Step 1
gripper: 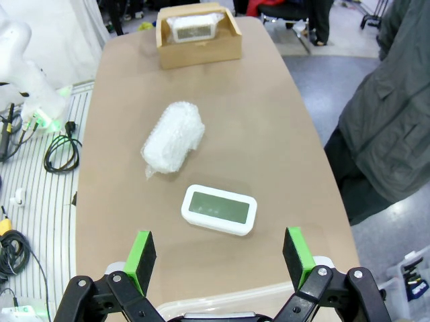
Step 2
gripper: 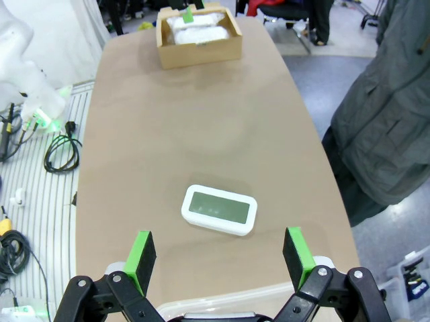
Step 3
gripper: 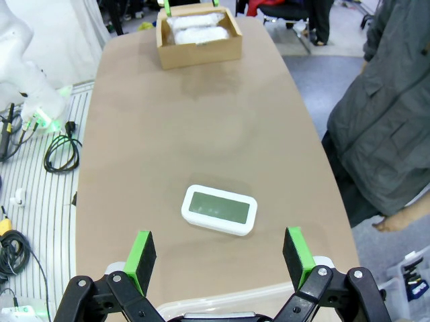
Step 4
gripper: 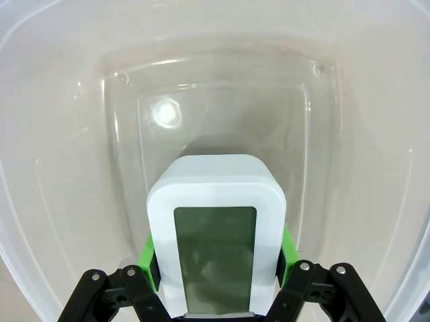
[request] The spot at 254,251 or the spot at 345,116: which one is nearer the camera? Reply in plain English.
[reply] For the spot at 254,251 versus the spot at 345,116, closer to the camera is the spot at 254,251.
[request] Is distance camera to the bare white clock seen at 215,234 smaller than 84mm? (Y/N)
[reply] N
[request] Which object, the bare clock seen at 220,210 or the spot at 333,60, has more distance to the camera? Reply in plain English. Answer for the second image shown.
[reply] Of the bare clock seen at 220,210 and the spot at 333,60, the camera is farther from the spot at 333,60.
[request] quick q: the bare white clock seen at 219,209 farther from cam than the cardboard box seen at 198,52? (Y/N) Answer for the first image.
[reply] N
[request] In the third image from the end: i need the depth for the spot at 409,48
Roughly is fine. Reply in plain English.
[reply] The distance between the camera and the spot at 409,48 comes out to 340mm.
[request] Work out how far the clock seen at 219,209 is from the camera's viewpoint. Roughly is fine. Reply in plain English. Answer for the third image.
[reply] The camera is separated from the clock seen at 219,209 by 444mm.
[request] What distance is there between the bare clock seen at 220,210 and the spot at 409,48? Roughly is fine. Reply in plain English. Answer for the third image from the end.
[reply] The actual distance between the bare clock seen at 220,210 and the spot at 409,48 is close to 514mm.
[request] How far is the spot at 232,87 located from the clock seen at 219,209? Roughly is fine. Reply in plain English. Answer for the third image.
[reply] The distance from the spot at 232,87 to the clock seen at 219,209 is 359mm.
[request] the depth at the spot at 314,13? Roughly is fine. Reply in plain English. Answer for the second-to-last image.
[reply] The distance between the lens and the spot at 314,13 is 1887mm.
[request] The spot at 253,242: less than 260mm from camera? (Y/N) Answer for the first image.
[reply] N
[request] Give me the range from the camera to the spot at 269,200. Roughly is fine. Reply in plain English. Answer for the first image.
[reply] From where the picture was taken, the spot at 269,200 is about 496mm away.
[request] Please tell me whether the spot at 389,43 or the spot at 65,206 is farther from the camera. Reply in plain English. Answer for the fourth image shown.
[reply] Comparing the spot at 65,206 and the spot at 389,43, the more distant object is the spot at 65,206.
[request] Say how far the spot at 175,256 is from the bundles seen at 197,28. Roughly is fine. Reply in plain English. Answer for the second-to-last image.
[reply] The bundles seen at 197,28 lie at a distance from the spot at 175,256 of about 622mm.
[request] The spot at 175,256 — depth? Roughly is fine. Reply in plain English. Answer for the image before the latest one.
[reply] From the lens, the spot at 175,256 is about 450mm away.
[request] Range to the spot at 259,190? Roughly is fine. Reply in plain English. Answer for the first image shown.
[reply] In camera coordinates, the spot at 259,190 has a depth of 507mm.
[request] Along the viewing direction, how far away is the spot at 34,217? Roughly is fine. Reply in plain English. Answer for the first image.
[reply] The spot at 34,217 appears at a camera distance of 630mm.
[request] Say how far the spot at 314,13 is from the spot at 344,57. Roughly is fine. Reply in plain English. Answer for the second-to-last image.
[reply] Straight-line distance, the spot at 314,13 to the spot at 344,57: 555mm.
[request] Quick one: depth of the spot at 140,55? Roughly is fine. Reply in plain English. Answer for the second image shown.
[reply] The spot at 140,55 lies at roughly 736mm from the camera.
